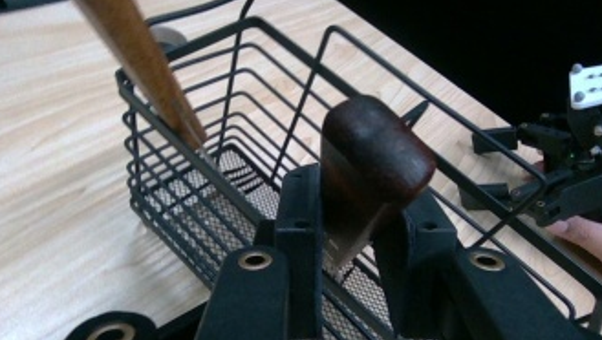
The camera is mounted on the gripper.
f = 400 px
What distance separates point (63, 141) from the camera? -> 0.275 m
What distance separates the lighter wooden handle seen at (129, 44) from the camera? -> 0.102 m
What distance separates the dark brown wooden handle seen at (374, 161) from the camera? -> 0.068 m
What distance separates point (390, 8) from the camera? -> 1.109 m
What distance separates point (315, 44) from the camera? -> 0.441 m
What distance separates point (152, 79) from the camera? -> 0.117 m
